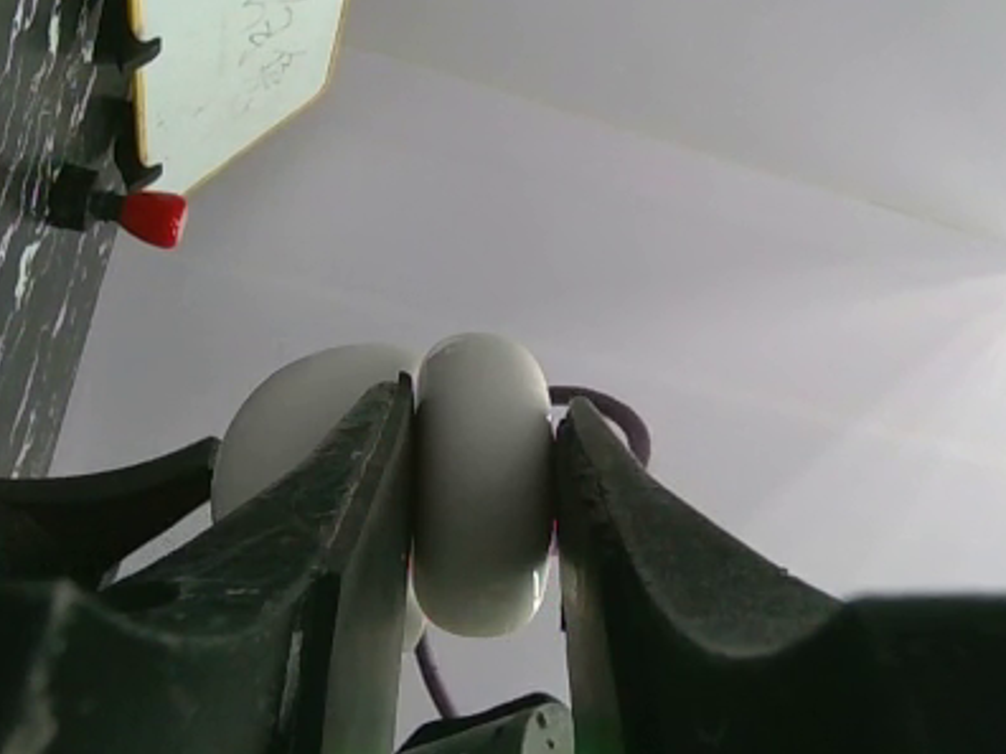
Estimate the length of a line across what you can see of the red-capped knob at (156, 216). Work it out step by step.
True span ≈ 3.9 cm
Endpoints: (122, 205), (180, 225)
Span in pixels = √((180 - 122)² + (225 - 205)²) = 61 px
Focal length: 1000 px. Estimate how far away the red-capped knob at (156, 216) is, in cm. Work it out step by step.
Depth = focal length · true span / span in pixels = 1000 · 3.9 / 61 = 63.9 cm
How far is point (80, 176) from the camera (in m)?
0.60
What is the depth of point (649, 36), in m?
0.84
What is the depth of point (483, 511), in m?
0.13
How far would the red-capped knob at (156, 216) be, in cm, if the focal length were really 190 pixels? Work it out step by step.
Depth = focal length · true span / span in pixels = 190 · 3.9 / 61 = 12.1 cm
